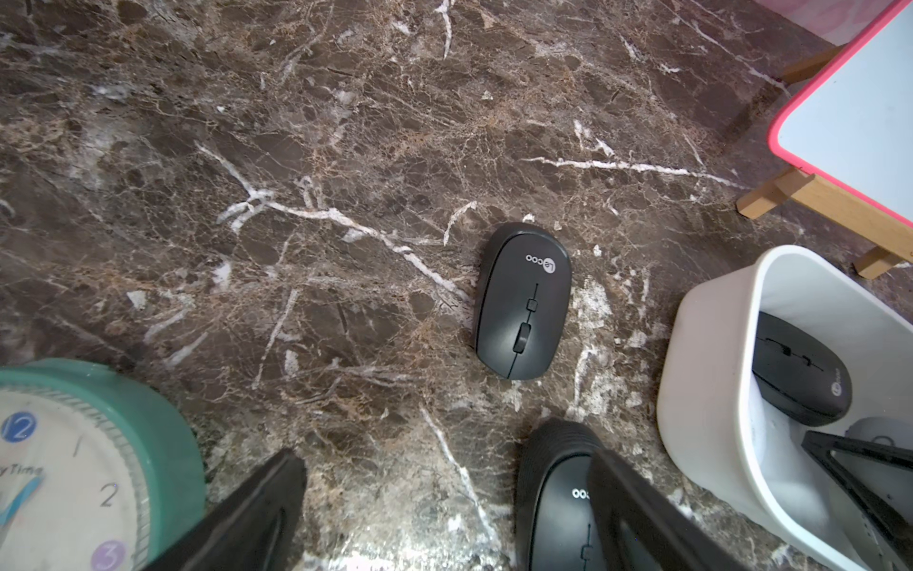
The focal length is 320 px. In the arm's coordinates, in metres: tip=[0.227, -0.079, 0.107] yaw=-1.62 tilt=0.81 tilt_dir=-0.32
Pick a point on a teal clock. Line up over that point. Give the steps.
Teal clock: pixel (74, 446)
Where the gripper would land: (400, 429)
Gap right in the picture ≈ -0.130 m
Gap up in the picture ≈ 0.001 m
Picture right, in the arm's axes = (cos(yaw), sin(yaw)) = (cos(-1.62), sin(-1.62)) = (-0.049, -0.999)
Picture up, in the arm's axes = (-sin(yaw), cos(yaw)) = (0.999, -0.049)
Move = gap right * picture right + gap up * picture up = -0.130 * (-0.049, -0.999) + 0.001 * (0.999, -0.049) = (0.007, 0.130) m
Target = tip + move = (0.227, -0.079) + (0.007, 0.130) = (0.234, 0.051) m
Length of the move = sqrt(0.007^2 + 0.130^2) = 0.130 m
Lined up before the move (within 0.02 m)? 0.130 >= 0.02, so no
